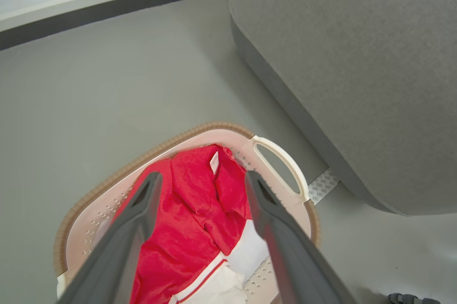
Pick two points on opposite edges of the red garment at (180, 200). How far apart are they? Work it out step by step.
True size: about 16.6 cm
Endpoints: (173, 157), (195, 278)
Size in the image = sqrt((195 - 173)^2 + (278 - 157)^2) = 123 px
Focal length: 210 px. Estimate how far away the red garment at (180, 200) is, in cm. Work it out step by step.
Depth = focal length * true size / size in the image = 210 * 16.6 / 123 = 28.3 cm
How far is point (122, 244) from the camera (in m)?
0.07
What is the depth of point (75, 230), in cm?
23.5
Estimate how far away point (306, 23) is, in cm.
31.0
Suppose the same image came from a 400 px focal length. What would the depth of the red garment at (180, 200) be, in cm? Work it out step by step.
Depth = focal length * true size / size in the image = 400 * 16.6 / 123 = 54.0 cm
